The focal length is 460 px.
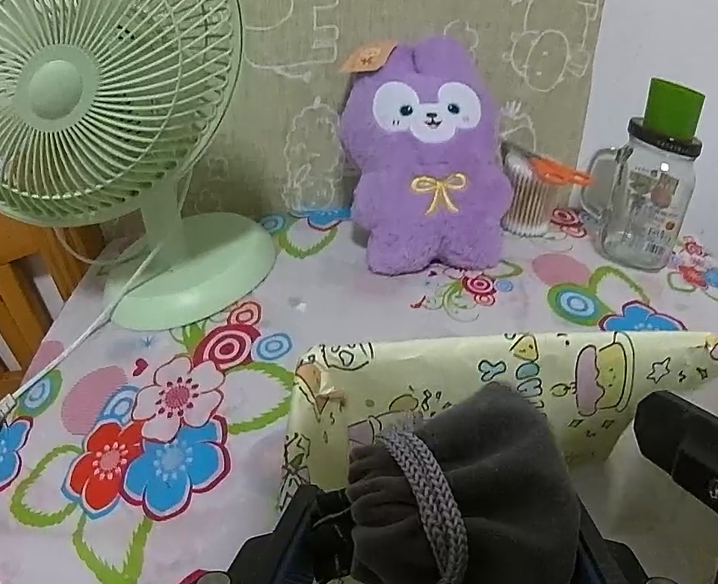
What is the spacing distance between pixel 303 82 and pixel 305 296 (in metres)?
0.222

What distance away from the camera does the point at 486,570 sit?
0.244 ft

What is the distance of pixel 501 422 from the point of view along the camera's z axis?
0.314ft

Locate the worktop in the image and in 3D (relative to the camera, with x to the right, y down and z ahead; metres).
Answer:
(144, 332), at (-0.181, 0.026, 0.357)

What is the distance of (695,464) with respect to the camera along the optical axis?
75mm

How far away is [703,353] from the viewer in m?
0.171

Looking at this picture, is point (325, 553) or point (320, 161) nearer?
point (325, 553)

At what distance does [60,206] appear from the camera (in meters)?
0.257

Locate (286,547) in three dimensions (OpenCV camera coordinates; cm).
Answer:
(-1.6, 5.0, 8.2)

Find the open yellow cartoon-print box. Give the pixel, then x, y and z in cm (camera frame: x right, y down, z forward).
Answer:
[503, 363], at (5.8, 2.8, 17.7)

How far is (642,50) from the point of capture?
15.34 inches

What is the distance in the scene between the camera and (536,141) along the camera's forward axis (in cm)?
46.5

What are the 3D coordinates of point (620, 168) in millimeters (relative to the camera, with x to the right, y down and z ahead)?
(233, -125, 366)

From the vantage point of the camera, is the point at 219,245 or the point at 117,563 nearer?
the point at 117,563

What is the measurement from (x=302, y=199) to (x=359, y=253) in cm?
12.2

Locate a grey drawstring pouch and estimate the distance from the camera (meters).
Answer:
(472, 512), 0.081 meters

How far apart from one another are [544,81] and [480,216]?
193mm

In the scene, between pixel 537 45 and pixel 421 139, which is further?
pixel 537 45

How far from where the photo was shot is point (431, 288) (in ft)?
1.232

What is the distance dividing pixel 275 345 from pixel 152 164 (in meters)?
0.156
